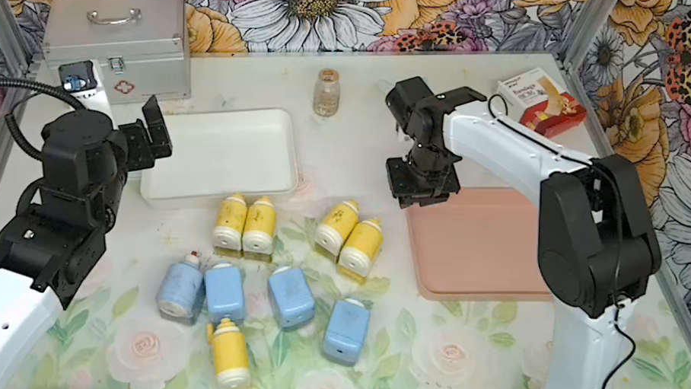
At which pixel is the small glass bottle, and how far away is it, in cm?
(326, 93), 111.6 cm
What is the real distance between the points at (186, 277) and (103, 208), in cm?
31.1
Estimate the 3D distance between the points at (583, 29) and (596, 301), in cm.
82.1
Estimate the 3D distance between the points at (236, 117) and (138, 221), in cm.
27.6
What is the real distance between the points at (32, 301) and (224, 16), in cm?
81.0
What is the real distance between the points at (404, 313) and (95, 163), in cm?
56.9
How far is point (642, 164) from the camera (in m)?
1.053
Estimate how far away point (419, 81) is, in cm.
83.5
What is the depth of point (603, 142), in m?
1.160
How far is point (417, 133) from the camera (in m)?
0.754
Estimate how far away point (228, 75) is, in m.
1.221
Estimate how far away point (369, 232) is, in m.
0.892
